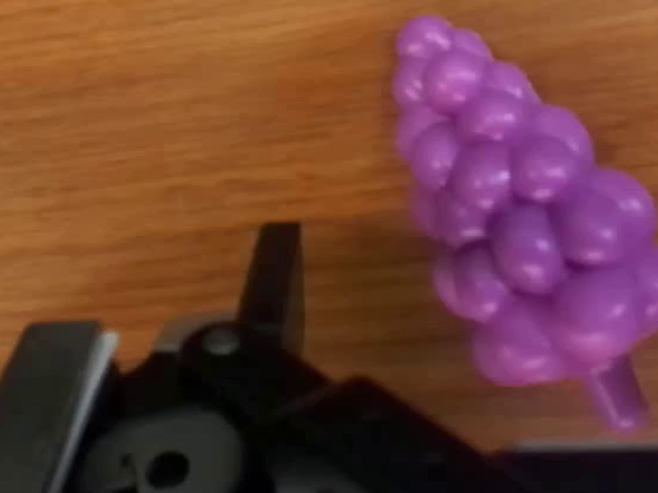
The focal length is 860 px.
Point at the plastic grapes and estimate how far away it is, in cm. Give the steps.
Position in the image: (527, 235)
Edges: (420, 17), (640, 424)
Size in the image = √((640 − 420)² + (424 − 17)²) = 463 px
Real size ≈ 8.6 cm
Depth = focal length × real size ÷ size in the image = 860 × 8.6 ÷ 463 = 16.0 cm
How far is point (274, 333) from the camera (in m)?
0.121
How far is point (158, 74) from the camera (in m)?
0.181
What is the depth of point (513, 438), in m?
0.183
